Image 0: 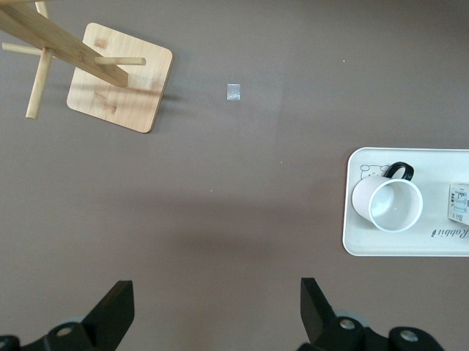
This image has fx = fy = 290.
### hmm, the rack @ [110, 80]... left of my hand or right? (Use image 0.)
left

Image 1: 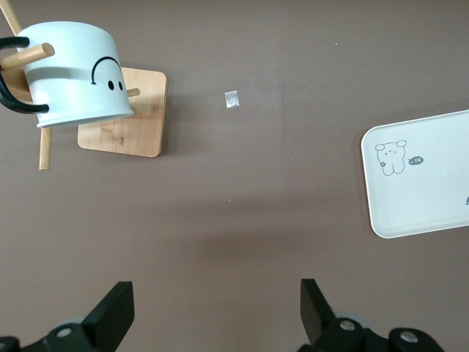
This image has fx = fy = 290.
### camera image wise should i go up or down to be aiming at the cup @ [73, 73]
up

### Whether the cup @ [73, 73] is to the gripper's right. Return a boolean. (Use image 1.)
false

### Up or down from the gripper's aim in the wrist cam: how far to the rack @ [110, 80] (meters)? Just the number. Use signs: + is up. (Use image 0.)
+0.199

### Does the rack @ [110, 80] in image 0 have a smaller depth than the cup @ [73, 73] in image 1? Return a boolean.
false

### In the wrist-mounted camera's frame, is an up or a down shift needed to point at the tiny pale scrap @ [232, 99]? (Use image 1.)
up

